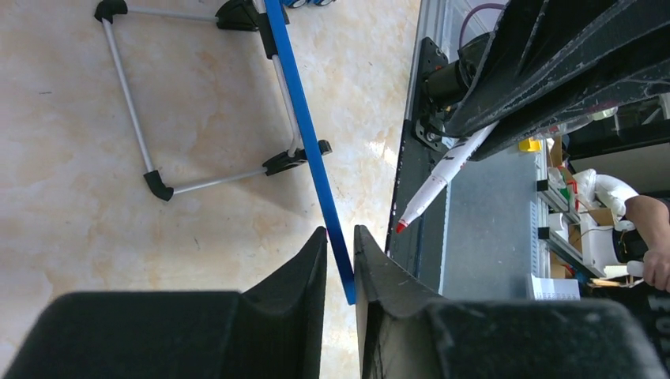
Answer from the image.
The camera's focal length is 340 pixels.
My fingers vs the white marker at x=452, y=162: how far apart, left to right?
5.4 cm to the right

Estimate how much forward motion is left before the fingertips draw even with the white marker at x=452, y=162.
3.5 cm

